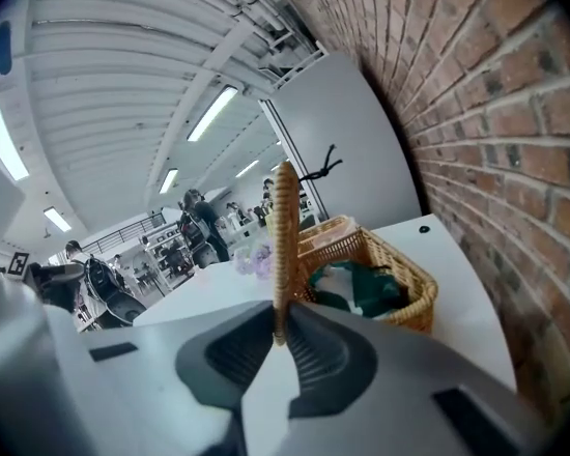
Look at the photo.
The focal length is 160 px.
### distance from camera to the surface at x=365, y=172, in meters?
roughly 0.696 m

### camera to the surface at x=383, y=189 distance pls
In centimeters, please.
roughly 68.5 cm

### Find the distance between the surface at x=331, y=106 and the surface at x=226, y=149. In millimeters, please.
roughly 4076 mm

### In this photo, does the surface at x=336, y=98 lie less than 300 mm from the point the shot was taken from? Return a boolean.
false

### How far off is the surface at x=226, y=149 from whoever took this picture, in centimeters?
roughly 390.5 cm

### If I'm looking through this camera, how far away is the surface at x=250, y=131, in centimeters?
roughly 349.7 cm

